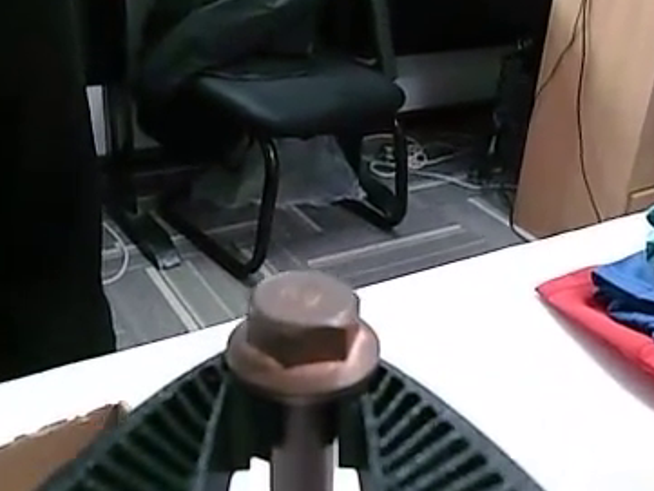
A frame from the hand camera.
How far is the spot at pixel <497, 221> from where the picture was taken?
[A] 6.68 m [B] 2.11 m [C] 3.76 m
[B]
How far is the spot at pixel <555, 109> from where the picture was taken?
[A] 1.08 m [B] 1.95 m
[B]
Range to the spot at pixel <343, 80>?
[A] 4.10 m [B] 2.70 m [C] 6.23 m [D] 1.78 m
[D]
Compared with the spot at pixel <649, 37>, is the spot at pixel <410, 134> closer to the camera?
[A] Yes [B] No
[B]
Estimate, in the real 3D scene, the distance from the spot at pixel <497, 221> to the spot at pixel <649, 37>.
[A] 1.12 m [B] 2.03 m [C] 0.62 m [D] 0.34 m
[C]
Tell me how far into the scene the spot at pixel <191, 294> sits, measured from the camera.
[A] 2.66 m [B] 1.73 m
[B]
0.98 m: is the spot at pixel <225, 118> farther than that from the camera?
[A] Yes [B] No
[A]
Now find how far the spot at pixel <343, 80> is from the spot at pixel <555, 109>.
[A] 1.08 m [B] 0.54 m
[B]
